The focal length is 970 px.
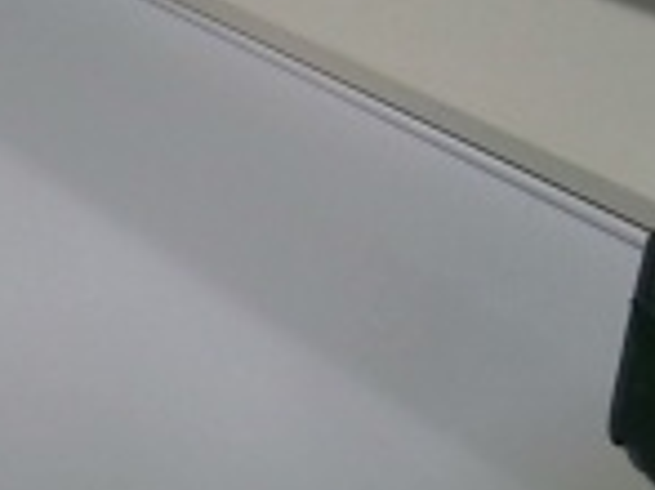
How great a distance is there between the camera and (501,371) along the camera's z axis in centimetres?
23.3

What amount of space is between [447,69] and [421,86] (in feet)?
0.039

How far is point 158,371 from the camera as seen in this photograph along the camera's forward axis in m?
0.222

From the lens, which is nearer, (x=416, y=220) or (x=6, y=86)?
(x=416, y=220)

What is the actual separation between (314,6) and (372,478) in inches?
6.29

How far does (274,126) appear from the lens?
0.289 meters

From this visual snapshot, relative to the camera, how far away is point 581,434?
0.732 feet

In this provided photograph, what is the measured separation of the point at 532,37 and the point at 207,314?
0.136 metres

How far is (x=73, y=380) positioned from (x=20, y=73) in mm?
123

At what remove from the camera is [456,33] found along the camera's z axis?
30.3 cm

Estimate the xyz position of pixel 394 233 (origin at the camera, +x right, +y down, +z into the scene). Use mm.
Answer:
(16, -3, 261)

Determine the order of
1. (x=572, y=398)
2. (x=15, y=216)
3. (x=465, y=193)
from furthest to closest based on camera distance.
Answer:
(x=465, y=193)
(x=15, y=216)
(x=572, y=398)

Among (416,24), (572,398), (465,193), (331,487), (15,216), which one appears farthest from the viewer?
(416,24)

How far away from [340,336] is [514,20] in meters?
0.128

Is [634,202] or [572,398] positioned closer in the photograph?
[572,398]

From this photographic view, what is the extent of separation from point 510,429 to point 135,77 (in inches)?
6.17

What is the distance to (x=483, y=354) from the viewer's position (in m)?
0.236

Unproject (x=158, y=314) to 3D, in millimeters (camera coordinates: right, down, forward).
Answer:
(-42, 17, 235)

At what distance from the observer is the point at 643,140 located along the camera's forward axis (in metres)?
0.273

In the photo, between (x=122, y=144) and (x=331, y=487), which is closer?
(x=331, y=487)

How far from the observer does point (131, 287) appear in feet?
0.784

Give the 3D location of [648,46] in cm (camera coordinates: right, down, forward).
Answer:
(9.1, -5.8, 30.4)

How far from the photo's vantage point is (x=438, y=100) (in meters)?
0.281
